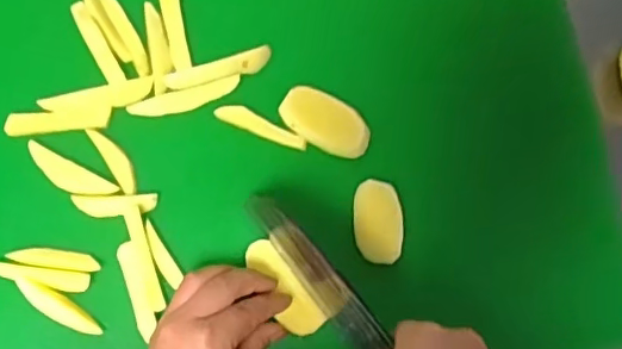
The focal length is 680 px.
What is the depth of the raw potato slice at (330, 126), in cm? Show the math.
Endpoints: (282, 100), (368, 146)
True span: about 6.8 cm
Span in the image = sqrt((368 - 282)^2 + (146 - 100)^2) = 98 px
Distance = focal length * true span / span in the image = 680 * 6.8 / 98 = 47.2 cm
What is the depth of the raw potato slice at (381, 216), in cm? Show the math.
Endpoints: (377, 179), (379, 264)
True span: about 5.9 cm
Span in the image = sqrt((379 - 377)^2 + (264 - 179)^2) = 85 px
Distance = focal length * true span / span in the image = 680 * 5.9 / 85 = 47.2 cm
